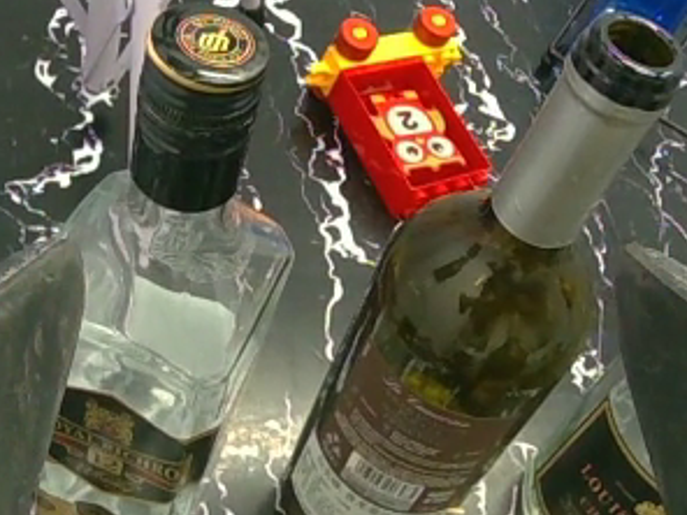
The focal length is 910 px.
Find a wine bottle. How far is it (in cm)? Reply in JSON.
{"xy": [476, 316], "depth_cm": 28.2}
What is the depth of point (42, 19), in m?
0.606
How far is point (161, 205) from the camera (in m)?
0.235
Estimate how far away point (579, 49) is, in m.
0.237
